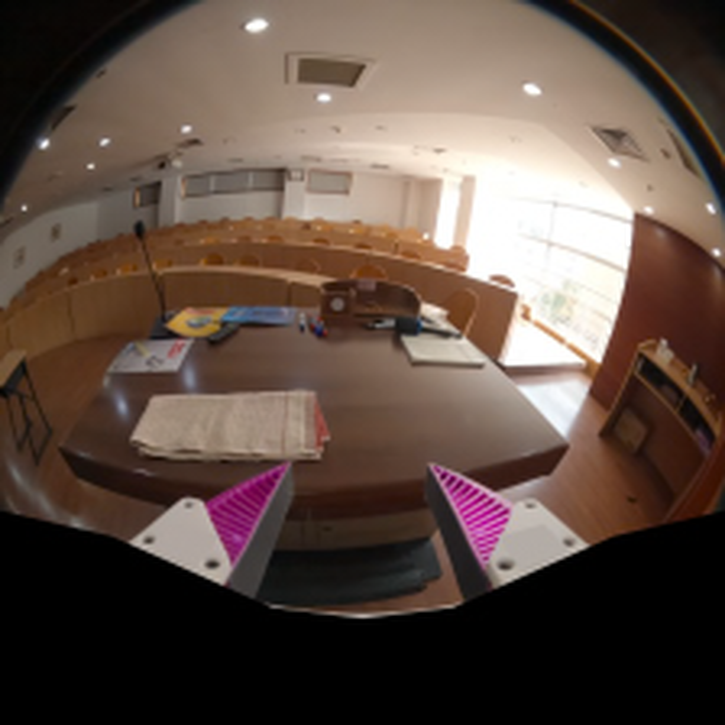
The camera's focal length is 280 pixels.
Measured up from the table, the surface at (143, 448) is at 1.5 centimetres.
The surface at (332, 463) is 0.0 centimetres above the table.
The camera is 38.4 centimetres above the table.
